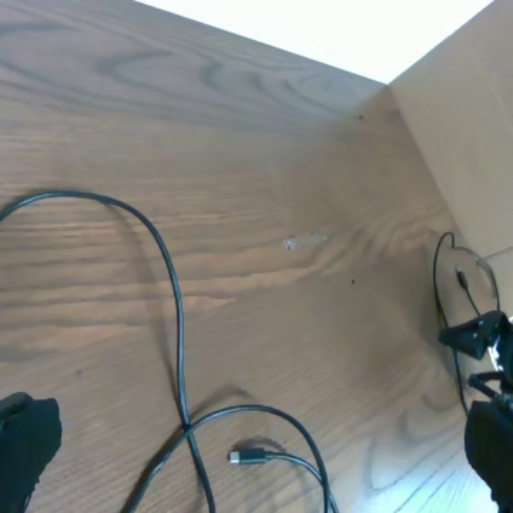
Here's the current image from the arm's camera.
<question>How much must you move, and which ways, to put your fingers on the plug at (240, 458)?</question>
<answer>Left by 21 mm, down by 226 mm, forward by 182 mm</answer>
